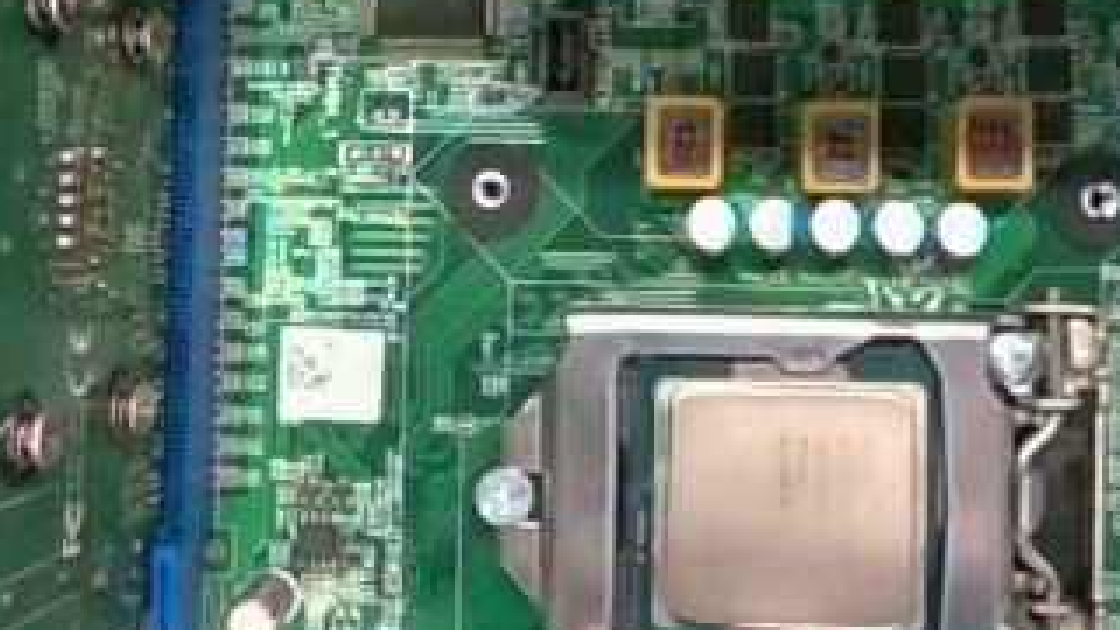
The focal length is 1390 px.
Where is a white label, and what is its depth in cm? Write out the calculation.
Location: (330, 365)
Opposite edges: (282, 373), (384, 378)
Apparent size = √((384 - 282)² + (378 - 373)²) = 102 px
Physical size ≈ 1.3 cm
Distance = focal length × physical size / apparent size = 1390 × 1.3 / 102 = 17.7 cm
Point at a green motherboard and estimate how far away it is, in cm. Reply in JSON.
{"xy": [596, 15], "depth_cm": 17.5}
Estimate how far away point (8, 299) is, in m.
0.125
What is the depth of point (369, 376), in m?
0.174
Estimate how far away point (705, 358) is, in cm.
16.8
